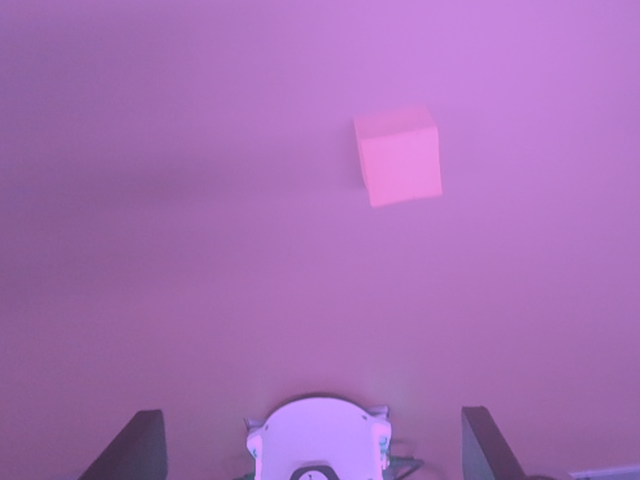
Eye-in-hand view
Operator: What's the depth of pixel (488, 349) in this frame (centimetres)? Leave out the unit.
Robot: 59.7
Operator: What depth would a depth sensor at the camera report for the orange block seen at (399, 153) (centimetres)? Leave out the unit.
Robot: 40.1
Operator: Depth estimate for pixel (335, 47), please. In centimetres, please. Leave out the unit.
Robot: 40.3
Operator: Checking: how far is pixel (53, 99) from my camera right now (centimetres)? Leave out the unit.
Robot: 42.8
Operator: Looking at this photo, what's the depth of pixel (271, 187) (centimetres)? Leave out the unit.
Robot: 47.4
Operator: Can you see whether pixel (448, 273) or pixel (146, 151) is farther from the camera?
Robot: pixel (448, 273)
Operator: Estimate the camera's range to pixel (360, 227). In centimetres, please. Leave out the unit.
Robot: 50.0
